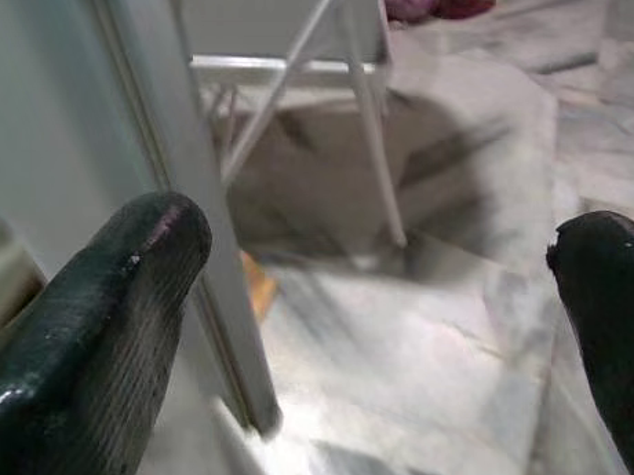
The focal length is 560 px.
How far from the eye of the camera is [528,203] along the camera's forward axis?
1.114 metres

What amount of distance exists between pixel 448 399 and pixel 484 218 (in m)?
0.382

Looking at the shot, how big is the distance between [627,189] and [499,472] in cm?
66.4

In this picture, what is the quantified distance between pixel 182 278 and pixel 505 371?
2.935 feet

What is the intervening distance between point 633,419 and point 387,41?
0.811 m

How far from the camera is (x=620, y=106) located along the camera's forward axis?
4.241 ft

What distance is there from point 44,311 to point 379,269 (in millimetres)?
963

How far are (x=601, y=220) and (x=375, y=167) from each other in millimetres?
816

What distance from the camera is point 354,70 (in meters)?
0.760

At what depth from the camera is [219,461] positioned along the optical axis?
0.828m

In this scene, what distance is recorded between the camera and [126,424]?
0.072 m

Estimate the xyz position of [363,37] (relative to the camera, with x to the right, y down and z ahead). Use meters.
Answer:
(0.066, -0.287, 0.784)

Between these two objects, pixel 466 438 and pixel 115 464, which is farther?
pixel 466 438

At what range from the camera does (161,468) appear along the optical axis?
82.7cm

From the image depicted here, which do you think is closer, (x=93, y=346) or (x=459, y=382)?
(x=93, y=346)

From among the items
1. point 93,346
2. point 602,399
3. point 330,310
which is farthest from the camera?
point 330,310

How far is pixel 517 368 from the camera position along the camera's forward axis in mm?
903

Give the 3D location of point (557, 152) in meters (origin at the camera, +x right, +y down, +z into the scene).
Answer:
(0.529, -0.188, 1.202)

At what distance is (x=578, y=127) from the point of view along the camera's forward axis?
1.251 m

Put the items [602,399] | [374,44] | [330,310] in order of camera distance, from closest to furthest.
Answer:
[602,399] → [374,44] → [330,310]

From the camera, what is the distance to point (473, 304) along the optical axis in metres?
0.970

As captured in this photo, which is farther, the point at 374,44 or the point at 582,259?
the point at 374,44

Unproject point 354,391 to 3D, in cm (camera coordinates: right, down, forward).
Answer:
(5.9, 23.9, 88.2)
